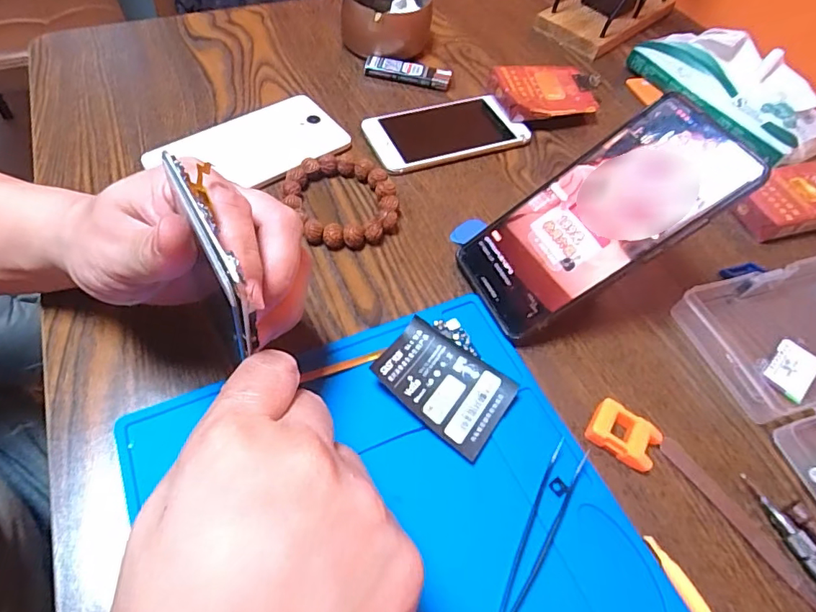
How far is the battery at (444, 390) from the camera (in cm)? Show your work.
Edge pixels: (393, 342), (496, 427)
True span parallel to the image plane ≈ 7.6 cm
Span in the image = sqrt((496 - 393)^2 + (427 - 342)^2) = 134 px
Focal length ≈ 520 px
Distance from the camera = focal length * true span / span in the image = 520 * 7.6 / 134 = 29.5 cm
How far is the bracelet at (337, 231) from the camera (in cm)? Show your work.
Edge pixels: (282, 201), (399, 201)
True span parallel to the image plane ≈ 8.6 cm
Span in the image = 399 - 282 = 117 px
Distance from the camera = focal length * true span / span in the image = 520 * 8.6 / 117 = 38.2 cm
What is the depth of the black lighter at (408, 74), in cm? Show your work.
Edge pixels: (364, 62), (451, 81)
True span parallel to the image plane ≈ 8.3 cm
Span in the image = sqrt((451 - 364)^2 + (81 - 62)^2) = 89 px
Distance from the camera = focal length * true span / span in the image = 520 * 8.3 / 89 = 48.5 cm
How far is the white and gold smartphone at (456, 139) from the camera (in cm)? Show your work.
Edge pixels: (373, 154), (522, 122)
True span parallel to the image plane ≈ 12.9 cm
Span in the image = sqrt((522 - 373)^2 + (154 - 122)^2) = 152 px
Distance from the camera = focal length * true span / span in the image = 520 * 12.9 / 152 = 44.1 cm
